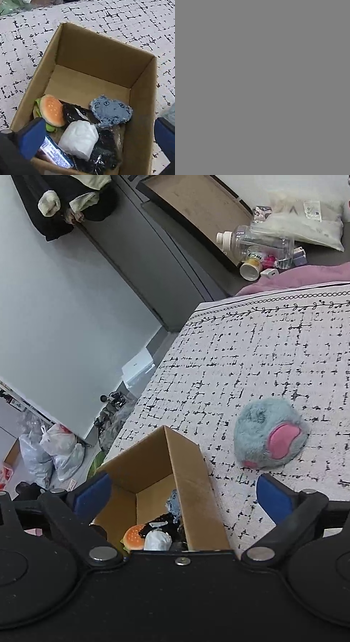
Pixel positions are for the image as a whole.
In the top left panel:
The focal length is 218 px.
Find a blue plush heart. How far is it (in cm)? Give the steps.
Pixel: (110, 110)
Edge pixels: (94, 117), (125, 103)
Size in pixels = √((125 − 94)² + (117 − 103)²) = 34 px
Real size ≈ 5.2 cm
Distance = focal length × real size ÷ size in pixels = 218 × 5.2 ÷ 34 = 33.3 cm
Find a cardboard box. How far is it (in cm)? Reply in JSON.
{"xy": [144, 96], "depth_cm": 30.5}
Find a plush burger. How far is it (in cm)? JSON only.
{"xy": [52, 109], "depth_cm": 27.2}
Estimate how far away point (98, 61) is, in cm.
34.6
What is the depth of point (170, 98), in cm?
40.7
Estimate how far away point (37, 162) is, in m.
0.184
